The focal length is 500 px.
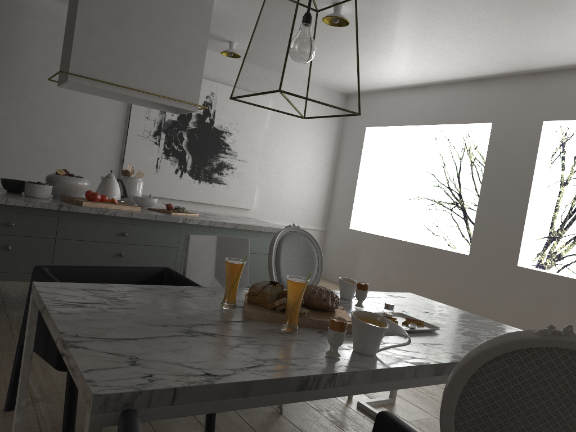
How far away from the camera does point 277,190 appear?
238 inches

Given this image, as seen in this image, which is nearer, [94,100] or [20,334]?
[20,334]

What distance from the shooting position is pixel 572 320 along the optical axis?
12.8 ft

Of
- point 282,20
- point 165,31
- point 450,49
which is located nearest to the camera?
point 282,20

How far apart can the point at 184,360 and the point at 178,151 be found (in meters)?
4.35

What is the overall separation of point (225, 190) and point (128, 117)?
4.26ft

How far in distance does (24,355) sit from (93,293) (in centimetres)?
30

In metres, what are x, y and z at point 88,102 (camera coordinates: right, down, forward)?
(-1.91, -1.09, 4.75)

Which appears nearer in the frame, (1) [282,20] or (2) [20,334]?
(1) [282,20]

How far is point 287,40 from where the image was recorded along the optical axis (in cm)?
141

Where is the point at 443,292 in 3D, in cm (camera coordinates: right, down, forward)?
(153, 75, 491)

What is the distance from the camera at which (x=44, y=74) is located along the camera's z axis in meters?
4.52

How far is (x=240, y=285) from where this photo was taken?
2.45 meters

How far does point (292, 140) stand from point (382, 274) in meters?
1.93

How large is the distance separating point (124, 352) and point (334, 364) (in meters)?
0.51

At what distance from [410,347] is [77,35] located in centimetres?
285

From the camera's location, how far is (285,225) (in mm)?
6155

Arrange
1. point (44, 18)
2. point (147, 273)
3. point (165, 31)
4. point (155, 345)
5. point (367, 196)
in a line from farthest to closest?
1. point (367, 196)
2. point (44, 18)
3. point (165, 31)
4. point (147, 273)
5. point (155, 345)

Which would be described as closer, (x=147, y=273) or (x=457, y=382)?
(x=457, y=382)

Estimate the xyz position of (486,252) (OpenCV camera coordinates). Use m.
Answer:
(1.82, 0.34, 4.57)

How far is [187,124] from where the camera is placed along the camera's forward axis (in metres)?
5.28

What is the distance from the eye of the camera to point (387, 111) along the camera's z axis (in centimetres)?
582

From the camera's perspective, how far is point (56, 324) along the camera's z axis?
1231 mm
